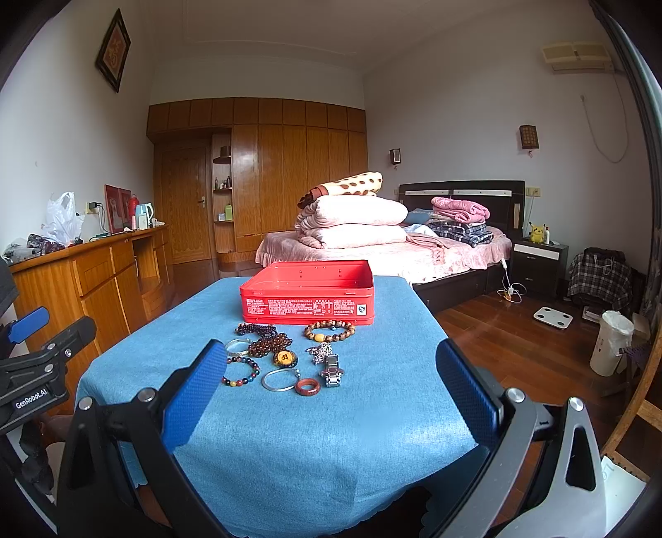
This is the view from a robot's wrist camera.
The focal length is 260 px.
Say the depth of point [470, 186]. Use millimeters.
2438 millimeters
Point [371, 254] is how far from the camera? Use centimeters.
138.4 centimeters
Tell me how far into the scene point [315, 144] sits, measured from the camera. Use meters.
3.686 meters
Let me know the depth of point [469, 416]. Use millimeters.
70 millimeters
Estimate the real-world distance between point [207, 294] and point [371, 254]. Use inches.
37.6 inches
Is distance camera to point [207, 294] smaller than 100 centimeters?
yes
